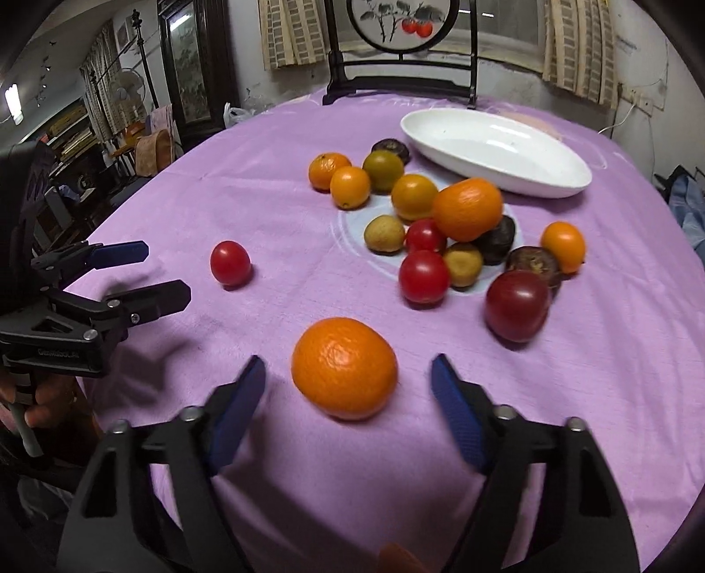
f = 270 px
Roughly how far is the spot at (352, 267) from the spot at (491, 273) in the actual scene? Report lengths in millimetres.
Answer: A string stretched from the spot at (352, 267) to the spot at (491, 273) would measure 95mm.
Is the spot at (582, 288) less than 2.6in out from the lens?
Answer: No
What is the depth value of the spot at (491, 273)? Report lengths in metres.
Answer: The z-distance from the camera to the spot at (491, 273) is 0.165m.
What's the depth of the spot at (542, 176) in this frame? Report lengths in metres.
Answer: The range from the camera to the spot at (542, 176) is 0.246m.
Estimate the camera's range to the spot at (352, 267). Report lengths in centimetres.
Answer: The spot at (352, 267) has a depth from the camera of 17.9cm.
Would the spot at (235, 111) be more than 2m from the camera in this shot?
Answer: No
